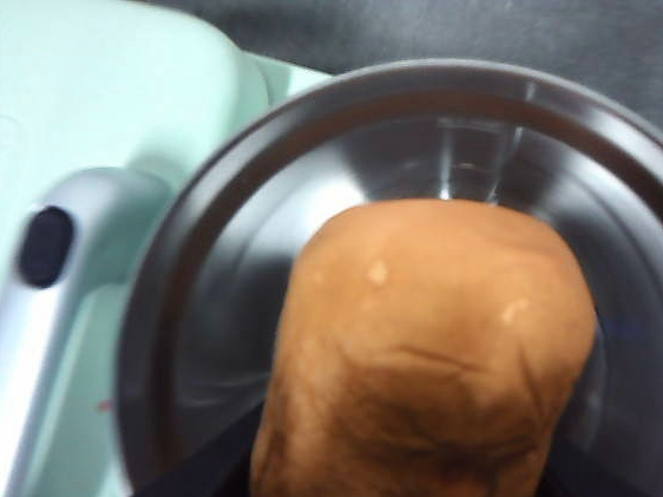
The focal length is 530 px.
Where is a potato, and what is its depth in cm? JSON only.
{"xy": [424, 378], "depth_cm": 6.7}
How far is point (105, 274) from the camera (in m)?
0.148
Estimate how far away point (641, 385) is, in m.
0.135
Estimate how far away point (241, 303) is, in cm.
13.4
